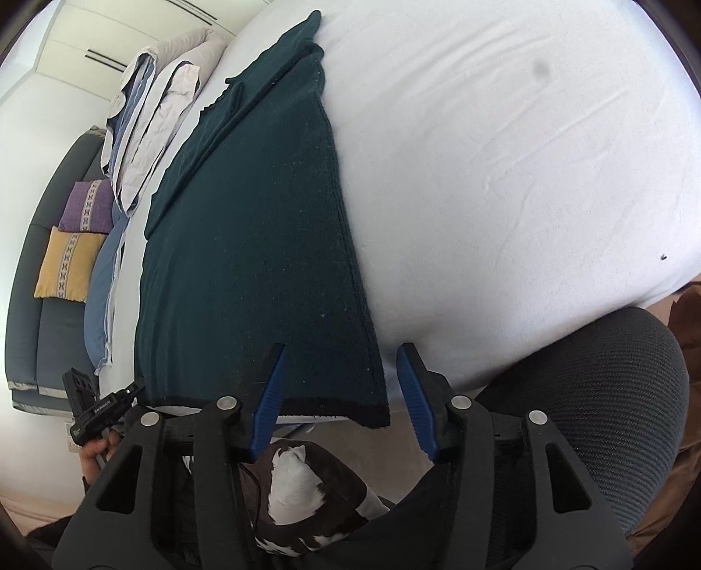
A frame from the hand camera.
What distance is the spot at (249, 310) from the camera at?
7.1 inches

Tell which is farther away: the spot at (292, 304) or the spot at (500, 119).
the spot at (292, 304)

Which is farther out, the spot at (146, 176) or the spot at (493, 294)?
the spot at (146, 176)

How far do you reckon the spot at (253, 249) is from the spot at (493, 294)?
6.4 inches

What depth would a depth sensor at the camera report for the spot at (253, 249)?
7.6 inches

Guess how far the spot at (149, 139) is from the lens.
26.7 inches

